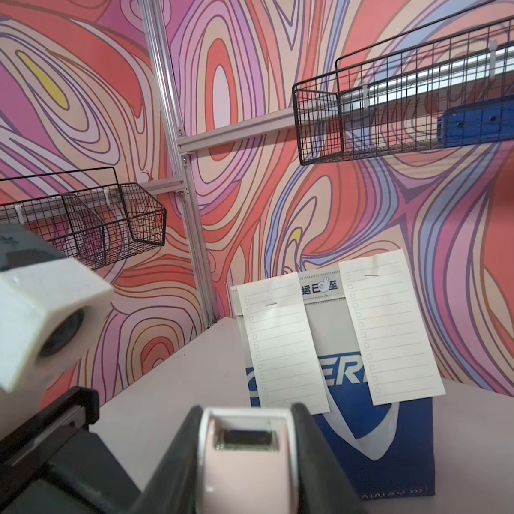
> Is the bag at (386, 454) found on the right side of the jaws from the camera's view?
yes
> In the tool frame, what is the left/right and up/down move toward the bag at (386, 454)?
right: 15.2 centimeters, down: 24.3 centimeters
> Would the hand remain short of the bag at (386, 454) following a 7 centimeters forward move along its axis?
yes
